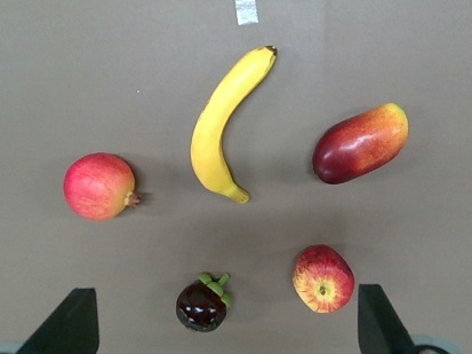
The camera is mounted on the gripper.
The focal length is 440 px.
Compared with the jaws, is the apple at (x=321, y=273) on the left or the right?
Right.

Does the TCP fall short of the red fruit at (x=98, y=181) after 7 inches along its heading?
Yes.

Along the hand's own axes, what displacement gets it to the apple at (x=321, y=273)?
3.2 inches right, then 5.1 inches down, then 12.7 inches forward.

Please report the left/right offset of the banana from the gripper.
1.8 inches left.

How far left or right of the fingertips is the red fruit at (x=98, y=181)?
6.5 inches left.

